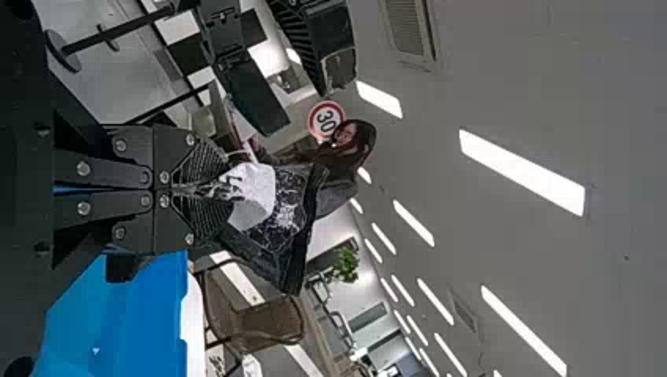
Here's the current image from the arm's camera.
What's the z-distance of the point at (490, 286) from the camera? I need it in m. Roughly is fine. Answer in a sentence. It's about 4.1 m away.
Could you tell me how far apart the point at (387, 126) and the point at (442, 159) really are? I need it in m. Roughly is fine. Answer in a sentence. The distance is about 1.2 m.
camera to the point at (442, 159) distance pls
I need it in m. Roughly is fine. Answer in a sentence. I'd estimate 3.8 m.
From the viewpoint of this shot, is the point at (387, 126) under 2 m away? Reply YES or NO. NO
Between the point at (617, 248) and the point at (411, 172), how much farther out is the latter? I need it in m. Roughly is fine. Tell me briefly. 2.5 m, approximately.
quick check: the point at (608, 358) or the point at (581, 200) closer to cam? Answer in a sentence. The point at (581, 200) is closest.
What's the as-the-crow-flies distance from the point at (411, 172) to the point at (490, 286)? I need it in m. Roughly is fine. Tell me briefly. About 1.7 m, straight-line.
